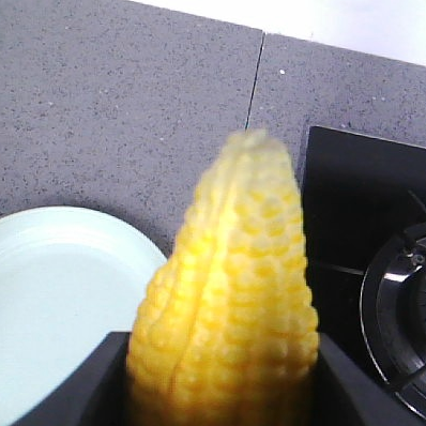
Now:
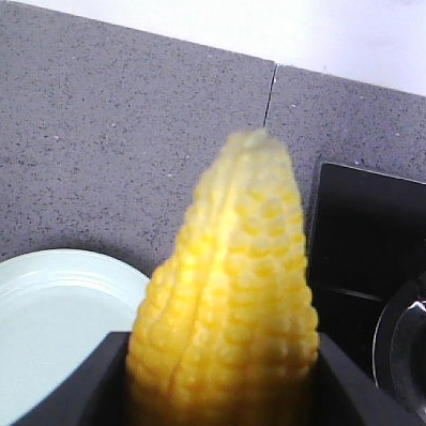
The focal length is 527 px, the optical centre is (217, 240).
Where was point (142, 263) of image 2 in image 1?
[137, 223]
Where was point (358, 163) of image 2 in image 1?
[344, 126]
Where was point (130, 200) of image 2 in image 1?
[123, 163]
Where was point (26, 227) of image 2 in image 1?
[22, 189]
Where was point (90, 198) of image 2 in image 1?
[84, 161]
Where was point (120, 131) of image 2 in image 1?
[113, 97]
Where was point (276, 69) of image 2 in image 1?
[265, 36]
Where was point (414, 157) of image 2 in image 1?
[399, 120]
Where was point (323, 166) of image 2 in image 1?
[311, 129]
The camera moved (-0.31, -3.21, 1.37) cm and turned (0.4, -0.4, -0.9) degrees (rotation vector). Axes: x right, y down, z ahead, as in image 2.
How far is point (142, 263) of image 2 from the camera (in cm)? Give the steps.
Same point in image 1: (137, 223)
Lens distortion: small
With the camera's turn undone = (137, 223) rotated by (-0.4, 0.4, 0.9) degrees = (141, 225)
Shift in y = 225 - 263 = -38 px
Pixels from centre = 225 - 240 = -15 px
Depth = (focal length * move down - pixels from centre * move ahead) / shift = (527 * (-3.21) - (-15) * 1.37) / (-38) = (-1691.67 - (-20.55)) / (-38) = -1671.12 / (-38) = 44.0 cm
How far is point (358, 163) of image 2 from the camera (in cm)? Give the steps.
Same point in image 1: (344, 126)
Lens distortion: small
With the camera's turn undone = (344, 126) rotated by (-0.4, 0.4, 0.9) degrees = (349, 132)
Shift in y = 132 - 163 = -31 px
Pixels from centre = 132 - 240 = -108 px
Depth = (focal length * move down - pixels from centre * move ahead) / shift = (527 * (-3.21) - (-108) * 1.37) / (-31) = (-1691.67 - (-147.96)) / (-31) = -1543.71 / (-31) = 49.8 cm
